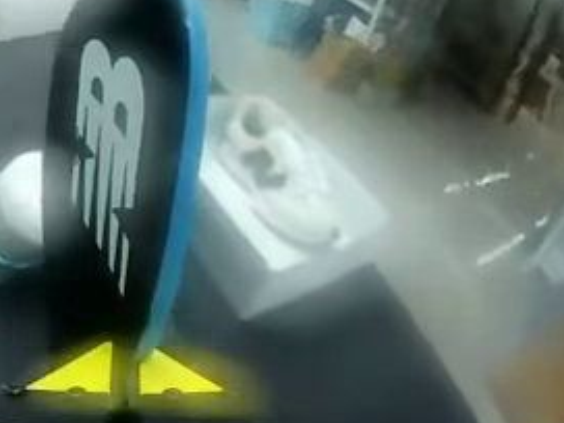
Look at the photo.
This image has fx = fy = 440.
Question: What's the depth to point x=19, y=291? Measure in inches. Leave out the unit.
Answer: 17.9

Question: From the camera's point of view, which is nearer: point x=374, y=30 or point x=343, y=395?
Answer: point x=343, y=395

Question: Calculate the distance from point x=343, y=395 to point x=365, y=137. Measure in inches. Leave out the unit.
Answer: 104.1

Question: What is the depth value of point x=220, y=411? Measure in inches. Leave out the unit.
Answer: 3.2

